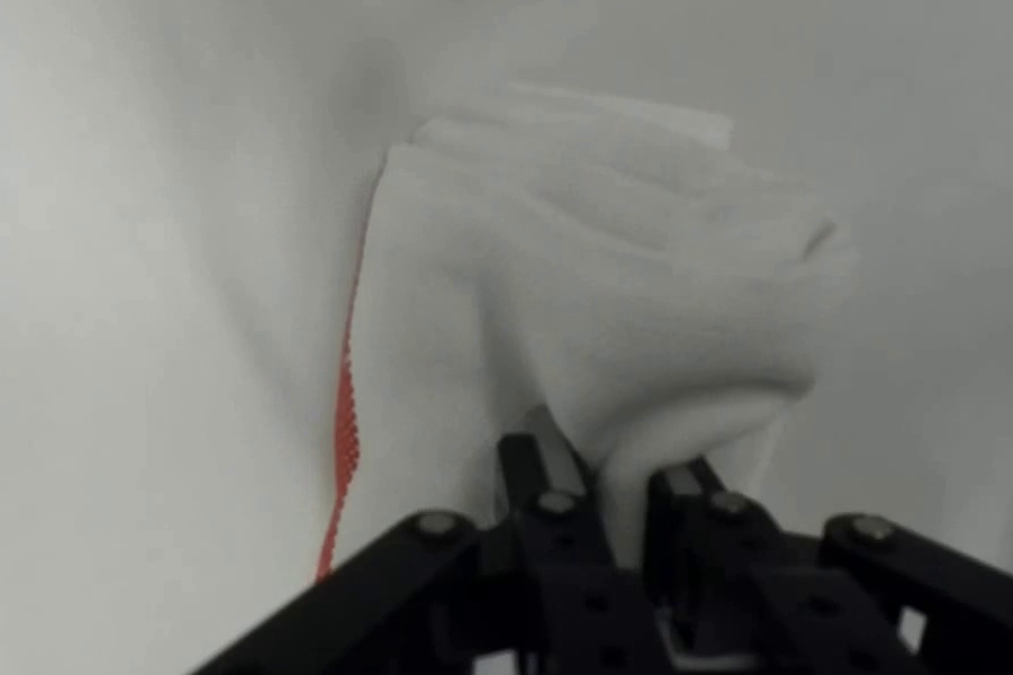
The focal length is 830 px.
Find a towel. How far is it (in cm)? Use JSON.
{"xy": [603, 276], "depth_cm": 14.3}
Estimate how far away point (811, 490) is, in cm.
19.3
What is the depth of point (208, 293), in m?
0.206
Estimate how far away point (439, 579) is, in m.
0.109
